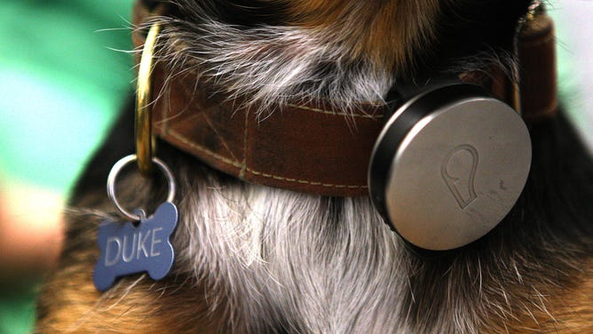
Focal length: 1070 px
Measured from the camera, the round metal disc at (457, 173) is ten inches away.
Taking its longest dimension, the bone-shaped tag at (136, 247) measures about one inch.
